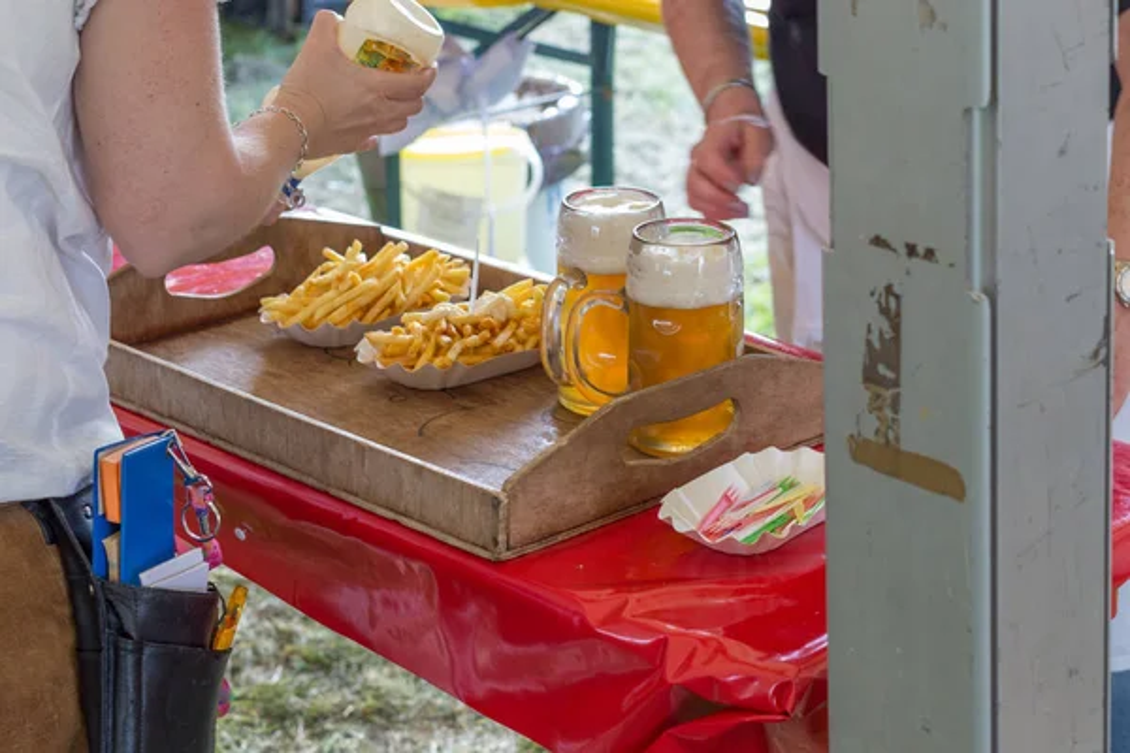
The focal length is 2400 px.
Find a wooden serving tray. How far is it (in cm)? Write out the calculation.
Position in the image: (411, 433)
Endpoints: (112, 349), (812, 439)
Apparent span = √((812 - 112)² + (439 - 349)²) = 706 px
Physical span ≈ 55.0 cm
Distance from the camera = focal length × physical span / apparent span = 2400 × 55.0 / 706 = 187.0 cm
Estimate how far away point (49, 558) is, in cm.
158.7
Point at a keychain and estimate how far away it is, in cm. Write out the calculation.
Position in the image: (198, 507)
Endpoints: (174, 432), (215, 567)
Apparent span = √((215 - 174)² + (567 - 432)²) = 141 px
Physical span ≈ 9.8 cm
Distance from the camera = focal length × physical span / apparent span = 2400 × 9.8 / 141 = 166.8 cm
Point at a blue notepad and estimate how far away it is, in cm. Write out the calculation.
Position in the image: (138, 511)
Endpoints: (125, 582), (153, 435)
Apparent span = √((153 - 125)² + (582 - 435)²) = 150 px
Physical span ≈ 9.9 cm
Distance from the camera = focal length × physical span / apparent span = 2400 × 9.9 / 150 = 158.4 cm
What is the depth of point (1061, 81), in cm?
134.6
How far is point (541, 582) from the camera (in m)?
1.676
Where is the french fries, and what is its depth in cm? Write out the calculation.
Position in the image: (368, 287)
Endpoints: (260, 307), (469, 268)
Apparent span = √((469 - 260)² + (307 - 268)²) = 213 px
Physical span ≈ 18.6 cm
Distance from the camera = focal length × physical span / apparent span = 2400 × 18.6 / 213 = 209.6 cm
